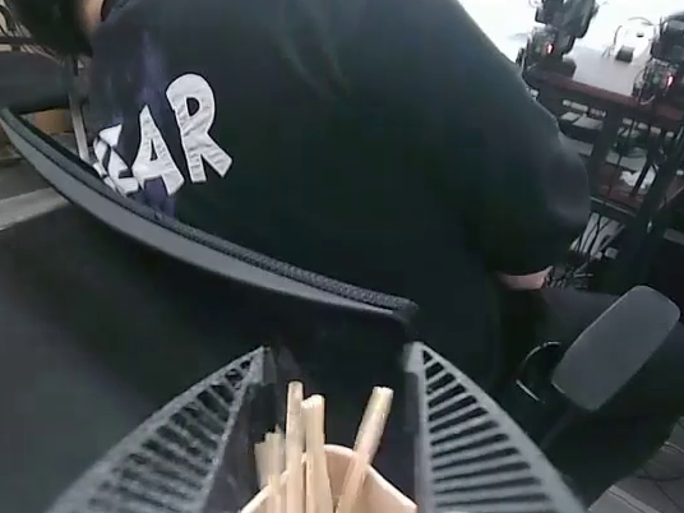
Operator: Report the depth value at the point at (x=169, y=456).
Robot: 3.7 in
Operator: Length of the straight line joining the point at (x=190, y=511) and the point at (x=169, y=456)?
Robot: 0.5 in
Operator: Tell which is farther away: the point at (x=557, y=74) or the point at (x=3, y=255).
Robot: the point at (x=557, y=74)
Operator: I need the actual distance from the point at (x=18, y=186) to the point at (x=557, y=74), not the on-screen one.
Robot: 55.2 in
